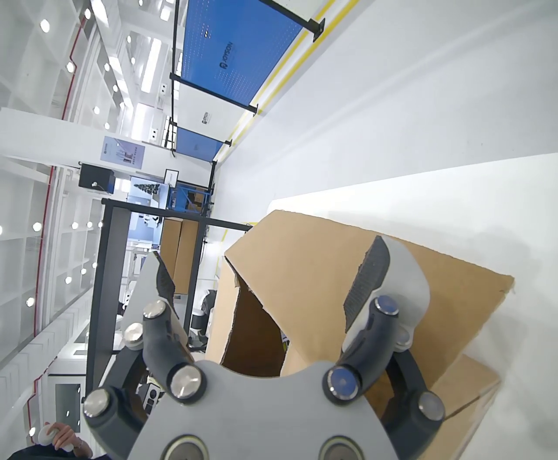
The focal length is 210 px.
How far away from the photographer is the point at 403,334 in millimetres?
73

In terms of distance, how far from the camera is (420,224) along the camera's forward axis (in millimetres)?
227

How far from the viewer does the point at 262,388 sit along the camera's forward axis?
0.06 metres

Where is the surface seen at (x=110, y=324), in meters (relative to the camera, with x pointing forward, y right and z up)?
(0.868, -0.682, -0.391)

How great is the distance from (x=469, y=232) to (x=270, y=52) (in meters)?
2.55

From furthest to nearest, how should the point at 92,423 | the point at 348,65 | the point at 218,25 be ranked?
1. the point at 218,25
2. the point at 348,65
3. the point at 92,423

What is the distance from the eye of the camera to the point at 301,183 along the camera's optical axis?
5.301ft

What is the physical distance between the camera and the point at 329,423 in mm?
52

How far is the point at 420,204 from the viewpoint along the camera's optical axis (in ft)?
0.75

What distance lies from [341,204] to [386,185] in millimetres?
87

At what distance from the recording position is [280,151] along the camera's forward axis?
2.01 m

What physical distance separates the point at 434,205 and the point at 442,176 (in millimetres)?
32

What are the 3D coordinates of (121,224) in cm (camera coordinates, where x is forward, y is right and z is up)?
(84.2, -61.4, 2.9)

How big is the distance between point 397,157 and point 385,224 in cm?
83.5

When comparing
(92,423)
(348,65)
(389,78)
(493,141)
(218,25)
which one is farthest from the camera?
(218,25)

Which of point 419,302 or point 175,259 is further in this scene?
point 175,259

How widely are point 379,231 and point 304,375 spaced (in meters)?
0.26

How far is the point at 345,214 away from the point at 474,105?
787 millimetres

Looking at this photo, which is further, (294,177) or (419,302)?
(294,177)

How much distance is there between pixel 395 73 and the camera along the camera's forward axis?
983 mm

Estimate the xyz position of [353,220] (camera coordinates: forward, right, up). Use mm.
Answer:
(322, 124, 15)

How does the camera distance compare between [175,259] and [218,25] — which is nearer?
[175,259]

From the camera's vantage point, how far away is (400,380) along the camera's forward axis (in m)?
0.07
